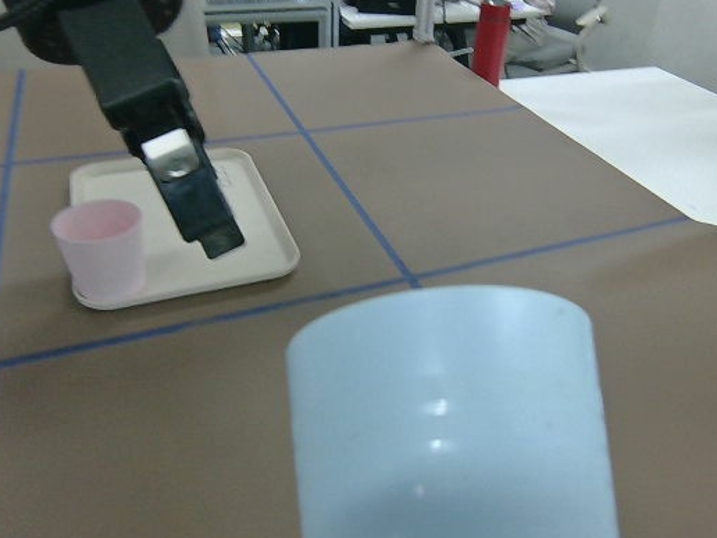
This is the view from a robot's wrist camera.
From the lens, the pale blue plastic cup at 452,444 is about 5 inches away.
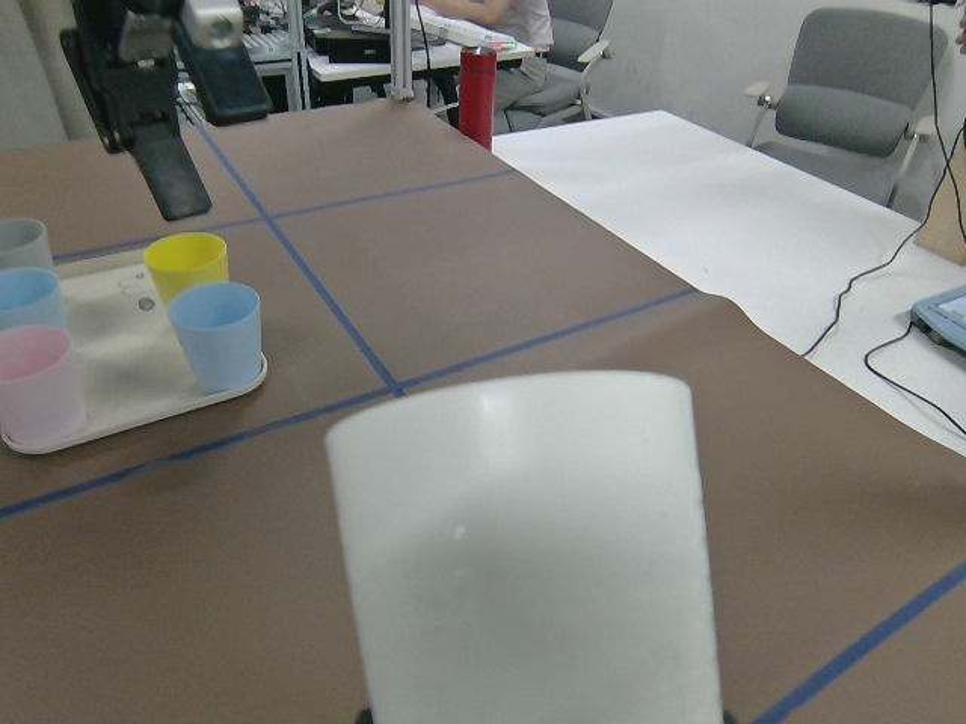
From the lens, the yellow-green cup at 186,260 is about 23 inches away.
